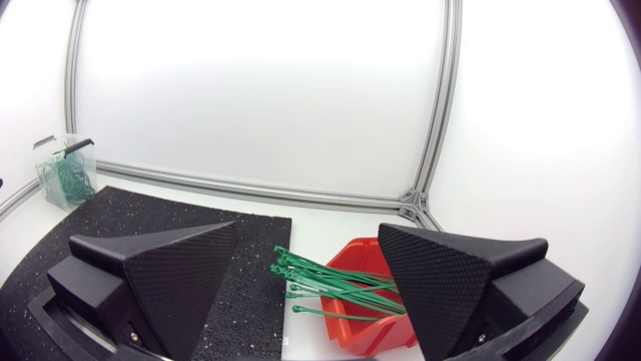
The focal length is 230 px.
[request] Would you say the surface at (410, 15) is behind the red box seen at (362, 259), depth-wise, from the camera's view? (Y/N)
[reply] Y.
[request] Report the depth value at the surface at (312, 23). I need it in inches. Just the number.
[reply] 19.5
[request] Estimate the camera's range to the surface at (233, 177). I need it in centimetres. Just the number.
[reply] 64.4
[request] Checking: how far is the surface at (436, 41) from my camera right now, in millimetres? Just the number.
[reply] 504
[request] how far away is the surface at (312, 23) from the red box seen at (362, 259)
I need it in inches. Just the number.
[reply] 21.3
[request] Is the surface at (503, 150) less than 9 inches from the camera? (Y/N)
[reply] N.
